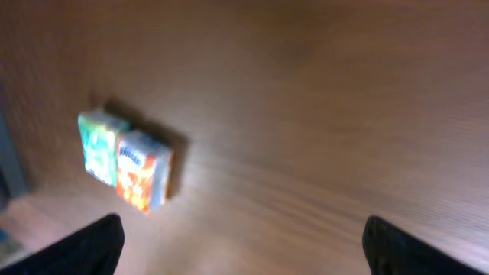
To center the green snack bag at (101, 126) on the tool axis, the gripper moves 14cm to the left and 2cm down.
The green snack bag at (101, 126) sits 21cm from the gripper's fingertips.
